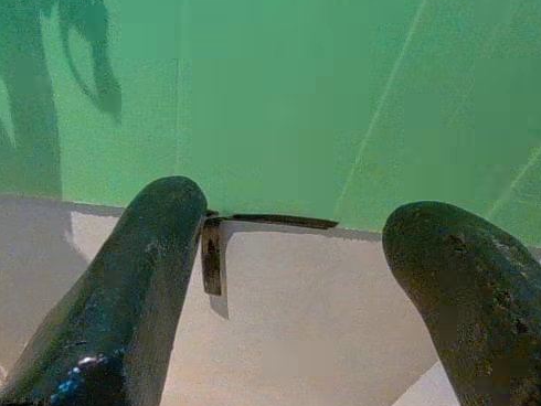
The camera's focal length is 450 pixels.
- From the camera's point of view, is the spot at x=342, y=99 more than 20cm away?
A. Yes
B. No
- A.
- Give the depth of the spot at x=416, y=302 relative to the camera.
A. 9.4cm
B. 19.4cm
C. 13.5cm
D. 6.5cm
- A.
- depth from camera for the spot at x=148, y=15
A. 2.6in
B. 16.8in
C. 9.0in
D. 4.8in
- C.
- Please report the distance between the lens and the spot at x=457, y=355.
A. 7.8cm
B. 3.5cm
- A.
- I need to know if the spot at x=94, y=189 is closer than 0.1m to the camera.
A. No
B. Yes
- A.
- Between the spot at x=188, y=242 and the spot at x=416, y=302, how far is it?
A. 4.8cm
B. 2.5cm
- A.
